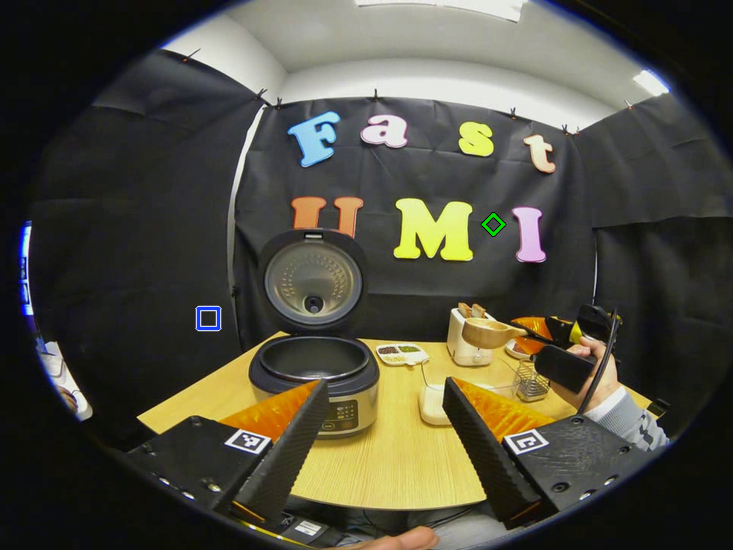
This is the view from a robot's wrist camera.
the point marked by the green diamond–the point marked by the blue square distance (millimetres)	1293
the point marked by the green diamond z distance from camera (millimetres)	917
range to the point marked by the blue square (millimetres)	864
